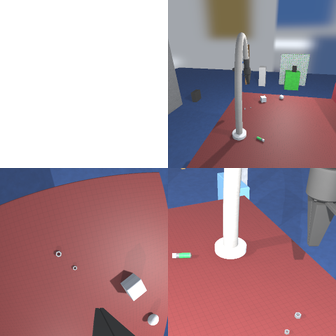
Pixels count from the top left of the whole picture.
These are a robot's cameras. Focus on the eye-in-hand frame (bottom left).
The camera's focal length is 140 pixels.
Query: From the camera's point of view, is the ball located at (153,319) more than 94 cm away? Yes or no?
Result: No
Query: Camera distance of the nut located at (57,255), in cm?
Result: 33.1 cm
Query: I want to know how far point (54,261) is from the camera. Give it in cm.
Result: 33.9 cm
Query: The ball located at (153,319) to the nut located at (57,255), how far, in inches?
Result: 15.4 in
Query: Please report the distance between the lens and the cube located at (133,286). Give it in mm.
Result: 338 mm
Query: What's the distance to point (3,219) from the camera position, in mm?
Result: 294 mm
